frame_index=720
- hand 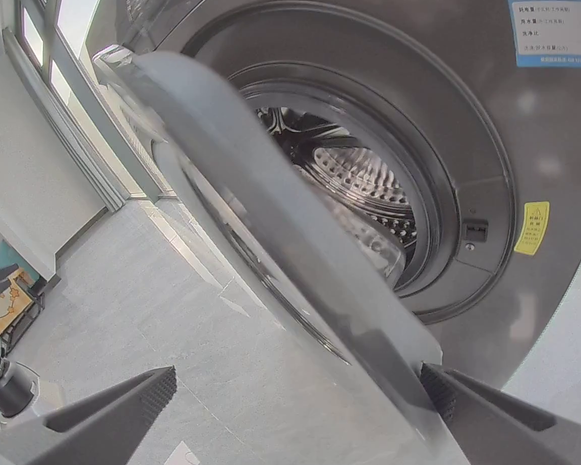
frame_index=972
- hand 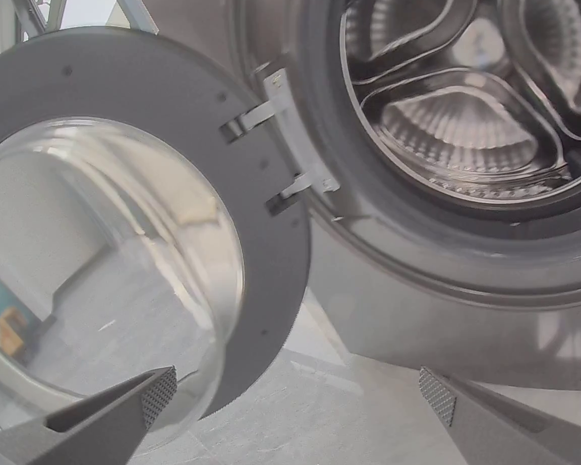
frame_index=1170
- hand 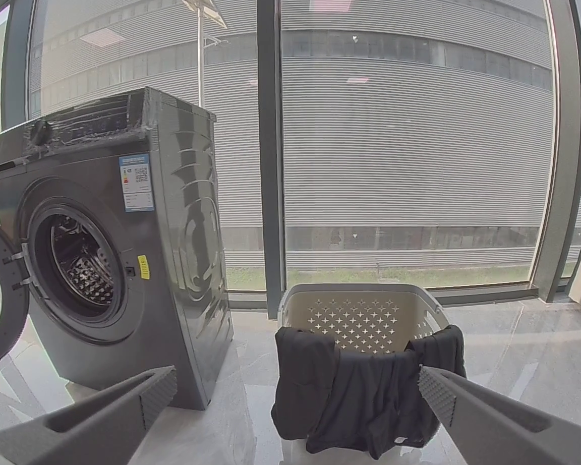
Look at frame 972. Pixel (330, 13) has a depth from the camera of 0.163 metres.
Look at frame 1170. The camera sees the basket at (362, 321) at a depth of 0.715 metres.
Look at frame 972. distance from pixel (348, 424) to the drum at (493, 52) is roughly 0.675 metres
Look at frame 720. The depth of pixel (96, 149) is 2.637 metres.
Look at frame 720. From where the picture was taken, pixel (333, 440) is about 0.478 metres away.
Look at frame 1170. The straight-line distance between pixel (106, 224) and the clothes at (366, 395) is 0.640 metres.
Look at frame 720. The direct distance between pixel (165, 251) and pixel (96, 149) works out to 2.203 metres.
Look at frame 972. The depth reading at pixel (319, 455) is 0.382 metres.
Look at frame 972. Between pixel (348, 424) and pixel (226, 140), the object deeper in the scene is pixel (348, 424).
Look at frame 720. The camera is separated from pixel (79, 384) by 0.913 metres.
